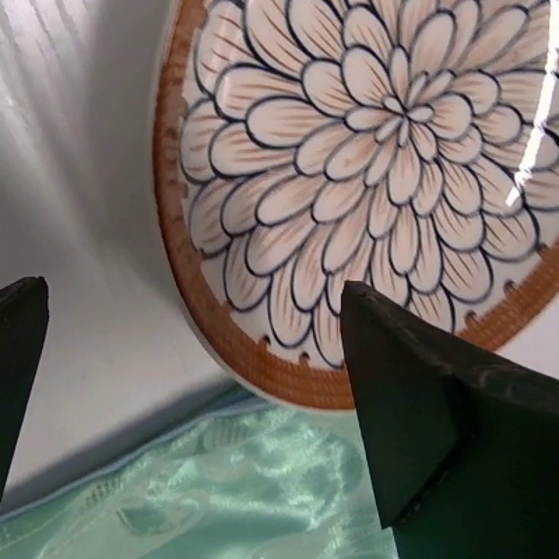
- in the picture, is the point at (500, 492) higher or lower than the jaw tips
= Lower
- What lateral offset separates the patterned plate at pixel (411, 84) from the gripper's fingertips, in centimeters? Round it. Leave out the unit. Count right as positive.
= +8
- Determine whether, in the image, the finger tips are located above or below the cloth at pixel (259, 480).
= Above
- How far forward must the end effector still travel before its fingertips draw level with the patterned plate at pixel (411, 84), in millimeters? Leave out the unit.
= 84
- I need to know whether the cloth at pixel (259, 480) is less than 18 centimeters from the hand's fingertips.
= Yes
